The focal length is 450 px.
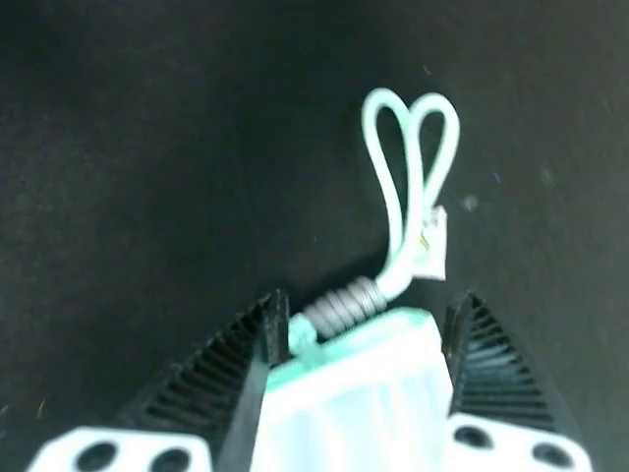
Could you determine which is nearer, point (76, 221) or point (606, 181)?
point (76, 221)

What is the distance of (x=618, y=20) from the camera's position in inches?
10.82

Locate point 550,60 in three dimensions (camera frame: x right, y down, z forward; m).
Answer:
(0.142, -0.100, 0.264)

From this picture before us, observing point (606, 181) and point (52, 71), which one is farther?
point (606, 181)

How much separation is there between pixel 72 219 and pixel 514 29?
25.6 centimetres

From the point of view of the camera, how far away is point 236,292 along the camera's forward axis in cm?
21.4

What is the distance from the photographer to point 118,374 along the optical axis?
20.1cm

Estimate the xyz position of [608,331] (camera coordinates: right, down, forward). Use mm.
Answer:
(181, 62, 271)

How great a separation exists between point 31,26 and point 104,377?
158 millimetres

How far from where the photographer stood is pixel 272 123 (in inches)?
8.71

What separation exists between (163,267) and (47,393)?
0.234 ft

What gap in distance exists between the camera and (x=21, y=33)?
7.63 inches

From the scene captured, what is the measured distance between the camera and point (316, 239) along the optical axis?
0.738ft

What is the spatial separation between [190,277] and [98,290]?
0.129ft

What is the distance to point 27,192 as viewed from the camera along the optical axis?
19.3cm

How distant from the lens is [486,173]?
25.2 centimetres

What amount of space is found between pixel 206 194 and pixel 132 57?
0.070 meters

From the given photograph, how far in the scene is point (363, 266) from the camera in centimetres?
23.1

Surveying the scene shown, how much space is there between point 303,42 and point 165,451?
203 millimetres

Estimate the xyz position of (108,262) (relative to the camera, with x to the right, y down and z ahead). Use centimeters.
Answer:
(-9.0, 1.5, 20.1)
